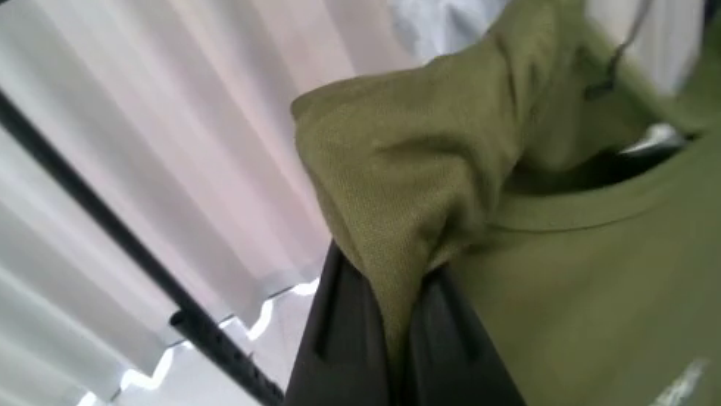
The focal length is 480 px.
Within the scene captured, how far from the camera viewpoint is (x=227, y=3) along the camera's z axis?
103.4 cm

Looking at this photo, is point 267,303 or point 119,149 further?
point 267,303

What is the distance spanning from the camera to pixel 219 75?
1116 mm

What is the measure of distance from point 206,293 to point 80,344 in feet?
1.411

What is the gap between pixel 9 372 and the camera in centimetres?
135.6

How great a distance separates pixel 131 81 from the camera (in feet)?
3.492

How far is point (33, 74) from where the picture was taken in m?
0.986

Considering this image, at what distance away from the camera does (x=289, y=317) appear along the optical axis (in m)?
1.542

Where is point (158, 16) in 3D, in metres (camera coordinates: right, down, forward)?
(-0.430, -0.394, 1.008)

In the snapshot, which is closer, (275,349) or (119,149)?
(119,149)

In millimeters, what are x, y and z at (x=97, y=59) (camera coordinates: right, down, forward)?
(-569, -310, 1016)

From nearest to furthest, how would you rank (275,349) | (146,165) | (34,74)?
(34,74), (146,165), (275,349)

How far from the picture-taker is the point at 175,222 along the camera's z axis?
129.2 centimetres

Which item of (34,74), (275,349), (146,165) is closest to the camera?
(34,74)

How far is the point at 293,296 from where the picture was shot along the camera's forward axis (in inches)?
62.83

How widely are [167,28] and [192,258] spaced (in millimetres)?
630

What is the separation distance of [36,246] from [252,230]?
0.579m

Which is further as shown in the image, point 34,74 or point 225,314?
point 225,314

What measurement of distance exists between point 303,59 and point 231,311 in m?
0.810

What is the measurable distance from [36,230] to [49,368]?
1.640ft

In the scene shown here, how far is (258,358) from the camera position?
1.449 meters

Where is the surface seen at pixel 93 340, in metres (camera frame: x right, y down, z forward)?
(-0.827, 0.426, 1.408)

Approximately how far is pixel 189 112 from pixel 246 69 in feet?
0.573
